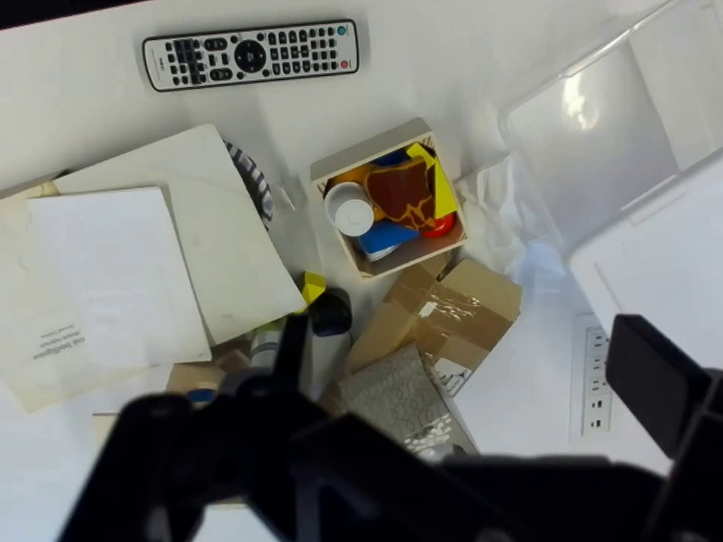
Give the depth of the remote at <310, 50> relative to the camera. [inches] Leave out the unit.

21

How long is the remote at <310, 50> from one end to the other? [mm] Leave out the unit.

204

